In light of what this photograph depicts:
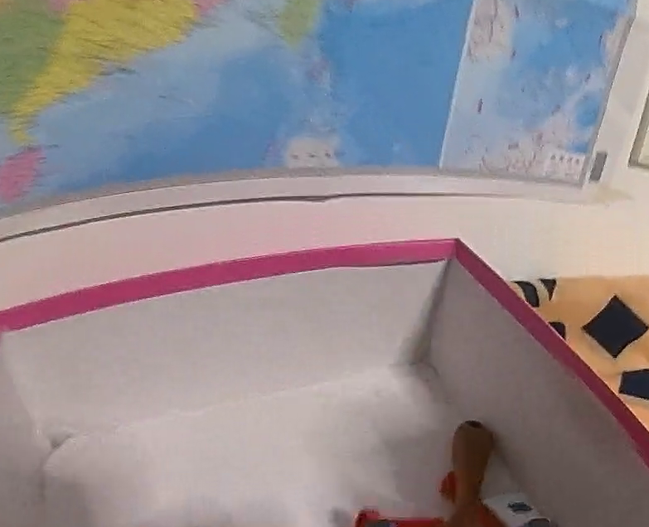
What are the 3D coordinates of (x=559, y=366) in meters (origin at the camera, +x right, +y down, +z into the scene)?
(0.120, 0.050, 0.237)

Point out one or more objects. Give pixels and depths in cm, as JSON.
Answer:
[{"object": "large map", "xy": [210, 3], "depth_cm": 26.1}]

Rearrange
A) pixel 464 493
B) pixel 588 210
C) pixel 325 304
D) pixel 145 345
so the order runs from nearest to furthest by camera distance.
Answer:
pixel 464 493 → pixel 145 345 → pixel 325 304 → pixel 588 210

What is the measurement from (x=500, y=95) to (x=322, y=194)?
0.452ft

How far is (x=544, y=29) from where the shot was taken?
31.0 centimetres

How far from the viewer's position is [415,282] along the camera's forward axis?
33.2cm

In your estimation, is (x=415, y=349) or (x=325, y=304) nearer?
(x=325, y=304)

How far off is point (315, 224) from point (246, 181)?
0.186 feet

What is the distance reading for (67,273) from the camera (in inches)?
12.01

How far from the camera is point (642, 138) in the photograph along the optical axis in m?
0.362

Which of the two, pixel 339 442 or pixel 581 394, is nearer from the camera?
pixel 581 394

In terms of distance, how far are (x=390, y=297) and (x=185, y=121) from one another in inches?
6.83

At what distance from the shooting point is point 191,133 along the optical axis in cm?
29.3

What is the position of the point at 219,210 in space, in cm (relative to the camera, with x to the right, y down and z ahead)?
(-6.7, -3.5, 32.0)

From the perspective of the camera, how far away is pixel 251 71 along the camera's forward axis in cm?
28.6

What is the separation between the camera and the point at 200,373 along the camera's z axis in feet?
1.023

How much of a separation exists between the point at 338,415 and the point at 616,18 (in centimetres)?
35.5

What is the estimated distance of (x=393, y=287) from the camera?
1.077ft
